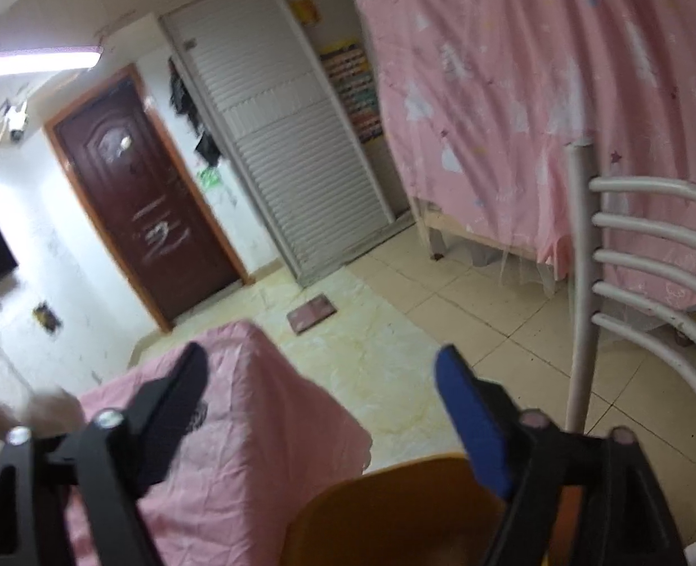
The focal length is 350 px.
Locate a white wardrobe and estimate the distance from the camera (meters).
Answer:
[293,178], 2.026 meters

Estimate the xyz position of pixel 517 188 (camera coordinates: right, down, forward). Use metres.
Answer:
(0.599, -0.319, 1.078)

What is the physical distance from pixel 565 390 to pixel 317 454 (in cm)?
89.1

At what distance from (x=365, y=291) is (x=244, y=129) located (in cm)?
117.8

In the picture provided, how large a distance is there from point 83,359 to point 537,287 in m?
2.550

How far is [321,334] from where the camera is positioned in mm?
1765

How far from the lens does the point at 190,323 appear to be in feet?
8.493

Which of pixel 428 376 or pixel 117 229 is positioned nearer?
pixel 428 376

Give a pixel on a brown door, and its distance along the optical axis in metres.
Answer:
(141, 201), 2.332 metres

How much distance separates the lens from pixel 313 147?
200.7cm

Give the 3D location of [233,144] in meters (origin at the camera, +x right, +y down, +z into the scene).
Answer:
(-0.658, -0.805, 1.831)

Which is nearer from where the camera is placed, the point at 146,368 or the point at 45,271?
the point at 146,368

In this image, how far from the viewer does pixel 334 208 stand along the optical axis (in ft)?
7.156

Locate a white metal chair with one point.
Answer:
(652, 307)

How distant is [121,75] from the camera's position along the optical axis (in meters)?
1.849

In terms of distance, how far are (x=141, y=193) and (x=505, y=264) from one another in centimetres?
255.2

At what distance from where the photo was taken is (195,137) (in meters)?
2.232

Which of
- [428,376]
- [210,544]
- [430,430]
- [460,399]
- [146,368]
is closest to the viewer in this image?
[460,399]

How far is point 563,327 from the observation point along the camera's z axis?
1.090m

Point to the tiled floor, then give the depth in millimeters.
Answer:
(456, 314), 1446 millimeters

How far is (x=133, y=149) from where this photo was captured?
2.195 m
